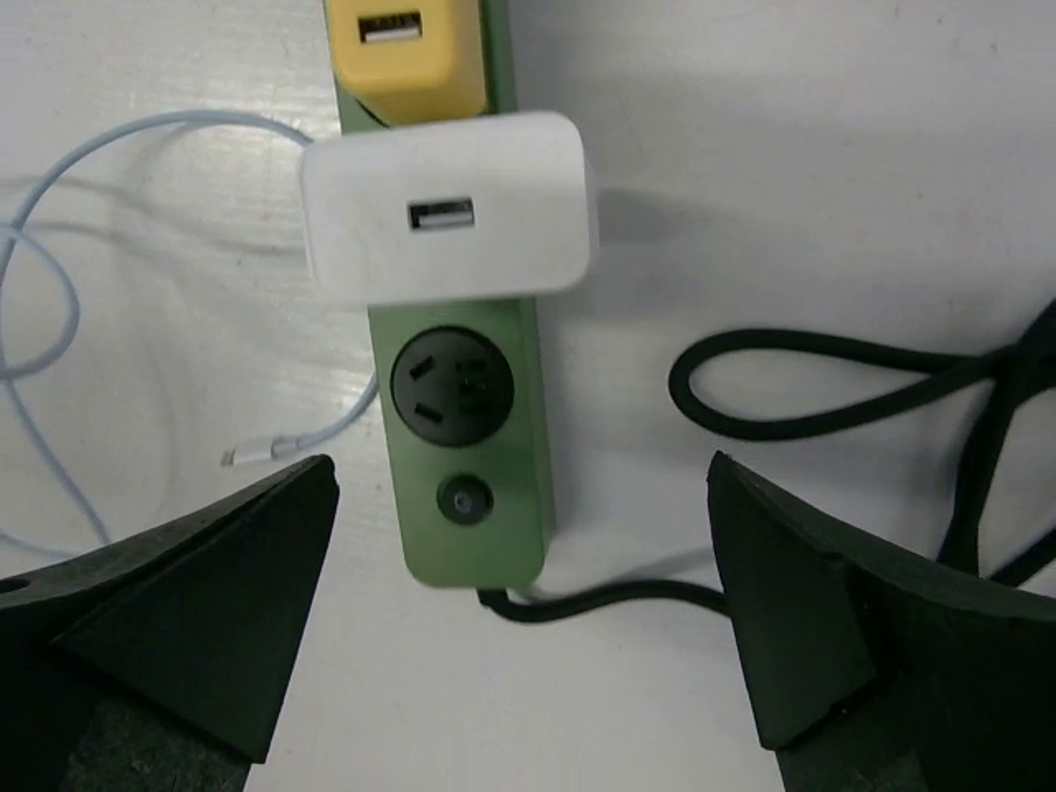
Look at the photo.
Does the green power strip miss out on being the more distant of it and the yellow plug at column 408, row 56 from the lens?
No.

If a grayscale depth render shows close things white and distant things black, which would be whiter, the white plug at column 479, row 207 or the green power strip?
The white plug.

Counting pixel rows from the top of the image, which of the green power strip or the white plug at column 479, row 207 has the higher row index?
The green power strip.

